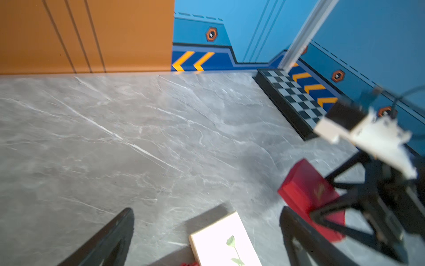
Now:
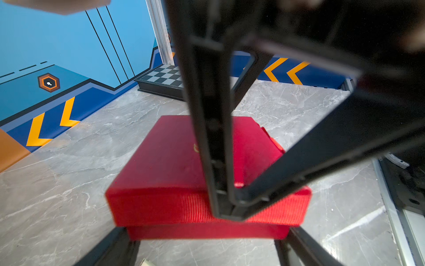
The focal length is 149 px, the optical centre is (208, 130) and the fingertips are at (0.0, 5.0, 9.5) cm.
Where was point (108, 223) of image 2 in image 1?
[210, 165]
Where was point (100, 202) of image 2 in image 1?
[208, 146]
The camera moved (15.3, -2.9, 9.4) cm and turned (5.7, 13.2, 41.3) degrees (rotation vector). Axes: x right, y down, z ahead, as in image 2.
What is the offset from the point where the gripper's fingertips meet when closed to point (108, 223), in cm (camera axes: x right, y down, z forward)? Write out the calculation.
In image 1: (210, 165)
Lens distortion: small
Corrected for the turn = (210, 165) rotated by (-5.7, -13.2, -41.3) degrees = (207, 182)
Parallax in x = 207 - 108 = 99 px
Pixels from centre = 207 - 208 = -1 px
Depth = (focal length × move right - pixels from centre × move ahead) / parallax = (149 × 15.3 - (-1) × 9.4) / 99 = (2279.7 - (-9.4)) / 99 = 2289.1 / 99 = 23.1 cm
Right of the camera ≈ -15.4 cm
Down from the camera ≈ 13.6 cm
Offset = (right, down, depth) - fingertips = (-15.4, 13.6, 23.1) - (0.0, 5.0, 9.5) = (-15.4, 8.6, 13.6) cm
Between the fingers? no
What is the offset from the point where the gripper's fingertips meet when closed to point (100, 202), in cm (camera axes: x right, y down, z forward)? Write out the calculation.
In image 1: (208, 146)
Lens distortion: small
Corrected for the turn = (208, 146) rotated by (-5.7, -13.2, -41.3) degrees = (192, 168)
Parallax in x = 192 - 100 = 92 px
Pixels from centre = 192 - 208 = -16 px
Depth = (focal length × move right - pixels from centre × move ahead) / parallax = (149 × 15.3 - (-16) × 9.4) / 92 = (2279.7 - (-150.4)) / 92 = 2430.1 / 92 = 26.4 cm
Right of the camera ≈ -19.1 cm
Down from the camera ≈ 11.9 cm
Offset = (right, down, depth) - fingertips = (-19.1, 11.9, 26.4) - (0.0, 5.0, 9.5) = (-19.1, 6.9, 16.9) cm
Between the fingers? no
